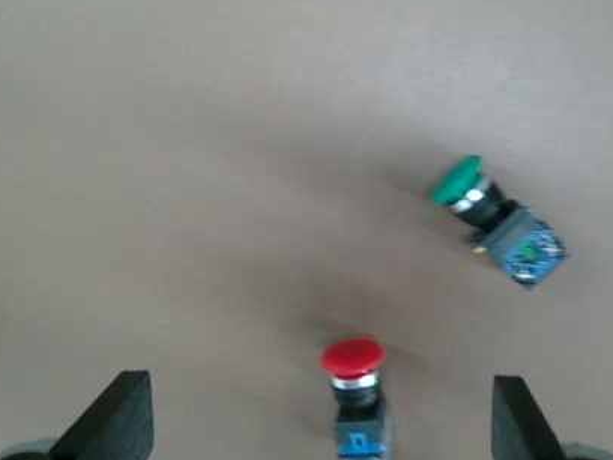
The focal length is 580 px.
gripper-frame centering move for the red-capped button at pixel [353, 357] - right: 5 millimeters, then down: 69 millimeters
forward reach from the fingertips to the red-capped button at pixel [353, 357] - 179 millimeters
